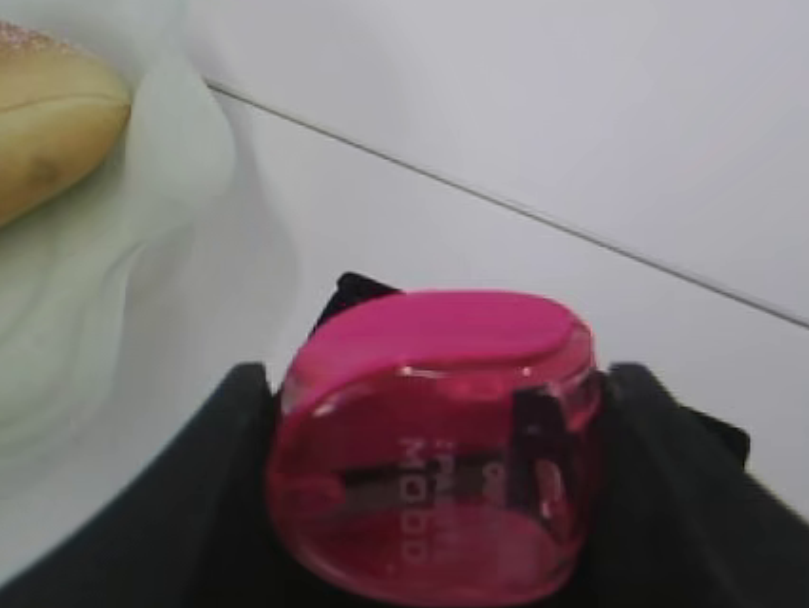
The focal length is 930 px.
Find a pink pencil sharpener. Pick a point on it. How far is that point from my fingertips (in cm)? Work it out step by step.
Where the fingertips would meet: pixel (431, 389), depth ≈ 12.1 cm
Pink pencil sharpener: pixel (432, 468), depth ≈ 10.8 cm
Forward = object depth − fingertip depth = 10.8 − 12.1 = -1.3 cm
Right of the fingertips ≈ 0.0 cm
Down from the fingertips ≈ 0.6 cm
Total distance = √(forward² + right² + down²) = √((-1.3)² + 0.0² + 0.6²) = 1.4 cm
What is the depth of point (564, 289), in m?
0.28
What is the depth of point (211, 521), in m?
0.08
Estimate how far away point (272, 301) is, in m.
0.28
